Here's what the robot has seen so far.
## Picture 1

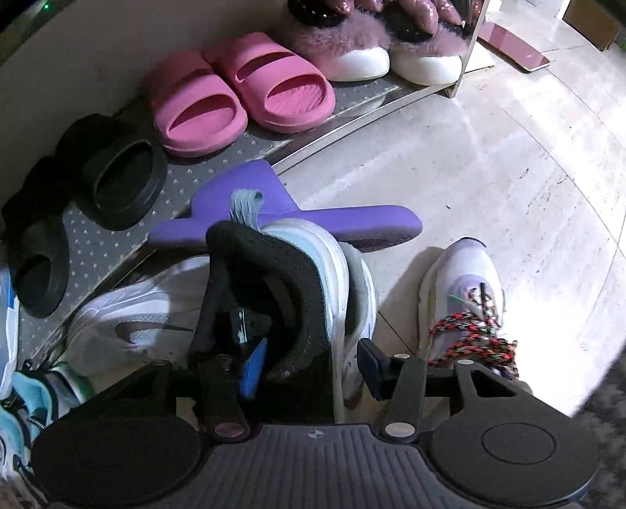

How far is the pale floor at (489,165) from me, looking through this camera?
16.4 inches
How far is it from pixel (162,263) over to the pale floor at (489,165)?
20.9 inches
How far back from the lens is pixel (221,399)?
2.6 inches
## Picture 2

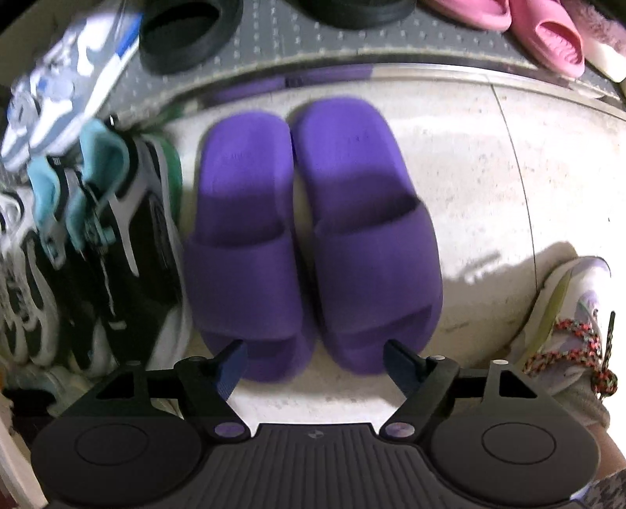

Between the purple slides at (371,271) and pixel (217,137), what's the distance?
7.3 inches
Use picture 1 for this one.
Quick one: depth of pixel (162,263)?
12.3 inches
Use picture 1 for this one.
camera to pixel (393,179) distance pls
16.2 inches
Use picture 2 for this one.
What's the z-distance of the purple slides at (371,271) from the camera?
7.2 inches
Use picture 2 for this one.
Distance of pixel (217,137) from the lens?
9.3 inches
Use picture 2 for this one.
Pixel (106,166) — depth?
7.5 inches
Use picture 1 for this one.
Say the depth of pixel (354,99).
12.9 inches
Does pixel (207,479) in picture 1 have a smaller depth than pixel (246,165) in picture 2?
yes
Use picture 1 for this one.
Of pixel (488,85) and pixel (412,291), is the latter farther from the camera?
no
